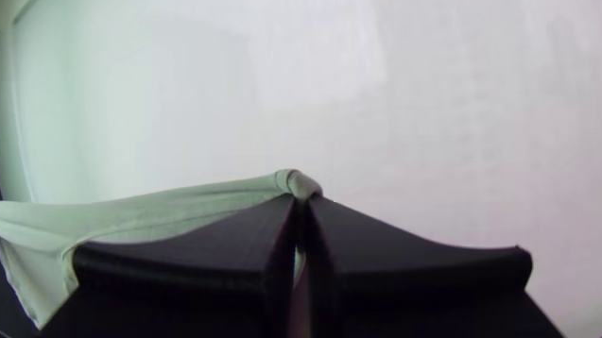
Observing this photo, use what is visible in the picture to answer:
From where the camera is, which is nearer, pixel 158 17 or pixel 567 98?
pixel 567 98

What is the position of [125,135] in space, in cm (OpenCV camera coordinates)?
(-38.7, -6.1, 63.9)

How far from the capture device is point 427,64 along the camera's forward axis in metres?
0.41

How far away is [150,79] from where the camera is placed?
582 millimetres

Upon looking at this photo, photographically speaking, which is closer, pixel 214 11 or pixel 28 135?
pixel 214 11

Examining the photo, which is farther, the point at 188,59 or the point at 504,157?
the point at 188,59

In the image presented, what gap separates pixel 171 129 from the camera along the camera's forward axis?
0.59m

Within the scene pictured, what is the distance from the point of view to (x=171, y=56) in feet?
1.81

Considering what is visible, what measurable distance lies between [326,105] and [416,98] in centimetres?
13.4

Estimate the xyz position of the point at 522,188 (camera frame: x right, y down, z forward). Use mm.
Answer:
(333, 43, 411)

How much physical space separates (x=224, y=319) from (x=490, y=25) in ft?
1.58

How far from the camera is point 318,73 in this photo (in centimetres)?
47.0

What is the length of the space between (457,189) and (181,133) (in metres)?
0.48

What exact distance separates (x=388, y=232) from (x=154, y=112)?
2.049 ft

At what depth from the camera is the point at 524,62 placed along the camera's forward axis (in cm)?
36.7

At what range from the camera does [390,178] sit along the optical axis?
18.64 inches

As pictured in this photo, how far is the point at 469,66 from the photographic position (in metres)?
0.40

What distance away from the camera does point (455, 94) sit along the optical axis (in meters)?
0.41

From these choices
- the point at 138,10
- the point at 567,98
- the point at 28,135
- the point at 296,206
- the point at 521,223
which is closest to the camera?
the point at 296,206

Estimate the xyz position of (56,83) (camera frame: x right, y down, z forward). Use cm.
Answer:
(-70.8, -21.3, 71.6)

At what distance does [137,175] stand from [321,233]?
2.250ft

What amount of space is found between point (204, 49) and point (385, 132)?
0.34 meters

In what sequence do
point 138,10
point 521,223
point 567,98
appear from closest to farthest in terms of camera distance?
point 567,98
point 521,223
point 138,10
